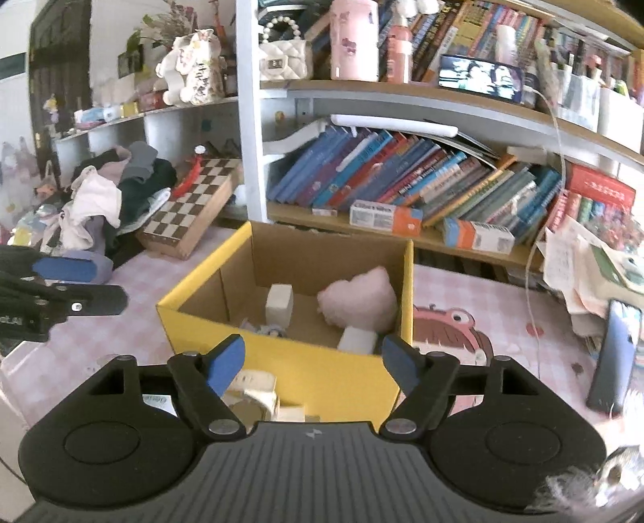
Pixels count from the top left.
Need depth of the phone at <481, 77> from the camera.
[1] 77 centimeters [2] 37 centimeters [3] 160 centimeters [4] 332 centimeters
2
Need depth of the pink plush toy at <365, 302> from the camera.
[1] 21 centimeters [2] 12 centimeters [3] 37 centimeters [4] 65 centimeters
3
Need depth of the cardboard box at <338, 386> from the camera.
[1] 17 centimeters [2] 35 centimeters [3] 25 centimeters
3
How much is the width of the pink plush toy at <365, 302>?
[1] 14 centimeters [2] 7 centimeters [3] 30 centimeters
2
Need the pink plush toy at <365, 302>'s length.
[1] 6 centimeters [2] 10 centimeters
2
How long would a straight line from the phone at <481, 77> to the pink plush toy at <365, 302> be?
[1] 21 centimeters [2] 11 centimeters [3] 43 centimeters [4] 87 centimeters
3
